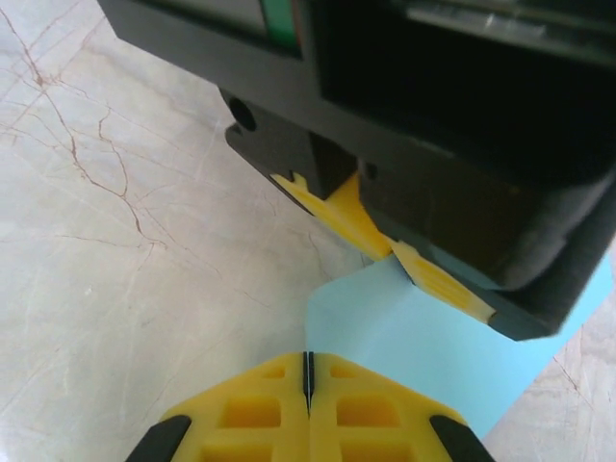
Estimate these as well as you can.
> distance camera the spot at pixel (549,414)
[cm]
16.0 centimeters.
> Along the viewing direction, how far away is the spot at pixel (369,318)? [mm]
130 millimeters.
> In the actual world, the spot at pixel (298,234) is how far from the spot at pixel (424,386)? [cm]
7.1 centimeters.
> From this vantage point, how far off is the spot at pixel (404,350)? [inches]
5.3 inches.
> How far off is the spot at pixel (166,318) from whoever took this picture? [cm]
11.1 centimeters.
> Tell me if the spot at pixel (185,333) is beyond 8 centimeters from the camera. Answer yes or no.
Yes.
